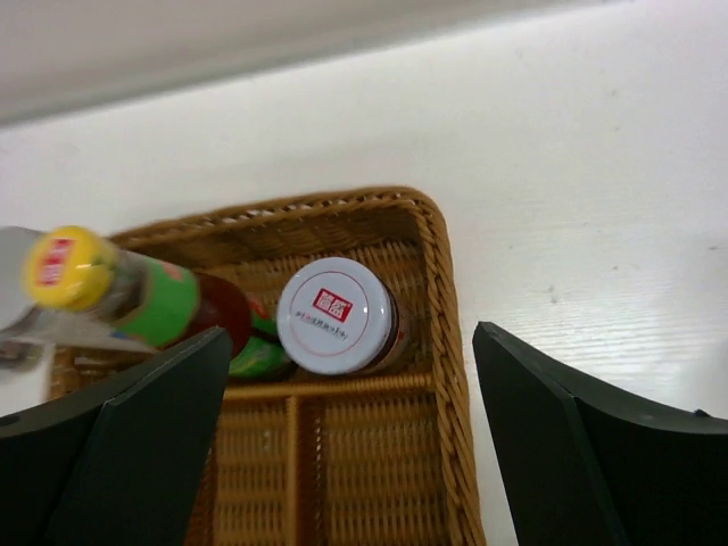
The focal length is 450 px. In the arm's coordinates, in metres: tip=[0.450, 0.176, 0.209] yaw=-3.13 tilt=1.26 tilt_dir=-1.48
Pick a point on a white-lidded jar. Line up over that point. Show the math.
White-lidded jar: at (338, 316)
Spot straight below the gripper: (412, 382)
Offset right in the picture ≈ -0.030 m
Offset up in the picture ≈ 0.029 m
Picture right, in the arm's axes = (cos(yaw), sin(yaw)) = (cos(-3.13), sin(-3.13)) = (-1.000, -0.012)
Picture up, in the arm's axes = (-sin(yaw), cos(yaw)) = (0.012, -1.000)
Move = offset right × picture right + offset up × picture up = -0.030 × (-1.000, -0.012) + 0.029 × (0.012, -1.000) = (0.030, -0.029) m
New position = tip + move = (0.450, 0.176) + (0.030, -0.029) = (0.480, 0.147) m
Length of the move = √(0.030² + (-0.029)²) = 0.042 m
Lined up before the move (within 0.02 m)? 0.042 ≥ 0.02, so no
